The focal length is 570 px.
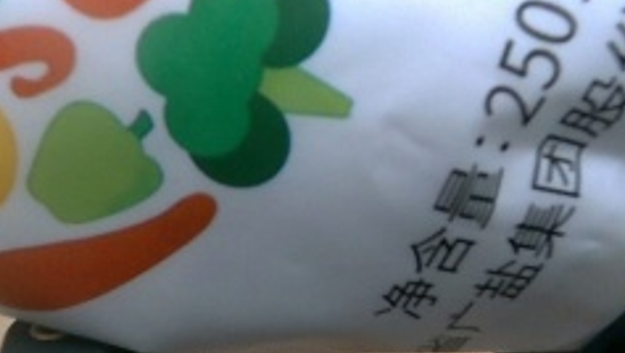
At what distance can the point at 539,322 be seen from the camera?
6.4cm

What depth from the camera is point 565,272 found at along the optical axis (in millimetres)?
59

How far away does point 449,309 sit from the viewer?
0.061 m

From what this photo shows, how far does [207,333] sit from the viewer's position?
60 millimetres

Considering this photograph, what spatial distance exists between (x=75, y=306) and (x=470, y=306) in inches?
1.63

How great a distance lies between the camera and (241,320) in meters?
0.060

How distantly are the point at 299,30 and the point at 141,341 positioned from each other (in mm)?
37

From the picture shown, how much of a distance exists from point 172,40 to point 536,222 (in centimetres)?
3.7

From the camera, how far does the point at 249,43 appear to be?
46 millimetres

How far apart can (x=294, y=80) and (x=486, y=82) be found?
0.016 meters

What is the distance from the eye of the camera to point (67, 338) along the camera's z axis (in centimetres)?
6.2

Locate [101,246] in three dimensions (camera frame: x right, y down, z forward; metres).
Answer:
(-0.020, 0.007, 0.054)

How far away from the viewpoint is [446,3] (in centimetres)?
4.7

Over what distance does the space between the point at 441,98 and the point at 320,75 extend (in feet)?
0.035

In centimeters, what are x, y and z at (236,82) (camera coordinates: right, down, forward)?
(-0.6, -0.8, 4.7)

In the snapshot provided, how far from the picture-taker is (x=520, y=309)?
0.203 ft

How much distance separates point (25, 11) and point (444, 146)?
0.118 feet

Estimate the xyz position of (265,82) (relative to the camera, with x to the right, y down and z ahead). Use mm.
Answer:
(-4, -8, 48)
